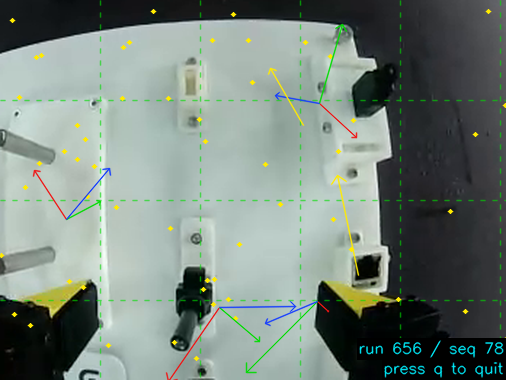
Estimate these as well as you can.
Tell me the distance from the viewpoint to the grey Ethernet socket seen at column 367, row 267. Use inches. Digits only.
5.2
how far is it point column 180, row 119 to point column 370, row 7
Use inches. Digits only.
5.8
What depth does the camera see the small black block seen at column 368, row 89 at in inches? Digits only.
4.4
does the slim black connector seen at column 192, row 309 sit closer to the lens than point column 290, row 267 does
yes
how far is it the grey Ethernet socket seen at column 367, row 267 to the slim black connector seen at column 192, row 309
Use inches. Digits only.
3.2
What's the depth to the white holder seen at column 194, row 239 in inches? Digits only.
5.5
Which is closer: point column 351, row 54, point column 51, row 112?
point column 51, row 112
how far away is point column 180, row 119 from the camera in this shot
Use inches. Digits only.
5.6
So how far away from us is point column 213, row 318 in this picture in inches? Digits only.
5.5
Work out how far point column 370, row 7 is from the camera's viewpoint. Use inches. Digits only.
6.7
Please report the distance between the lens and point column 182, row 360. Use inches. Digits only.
5.4
